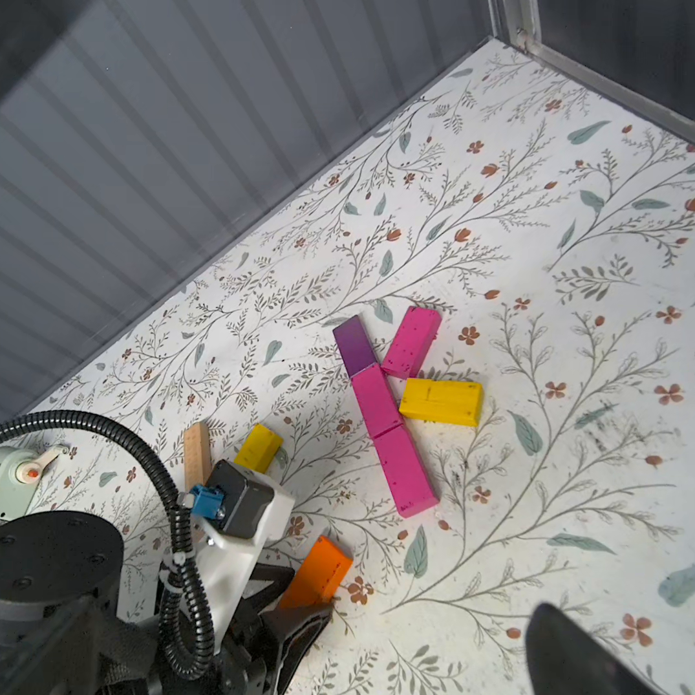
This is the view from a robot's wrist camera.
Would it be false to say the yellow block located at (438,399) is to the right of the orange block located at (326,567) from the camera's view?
no
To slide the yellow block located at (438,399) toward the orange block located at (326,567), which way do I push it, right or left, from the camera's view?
left
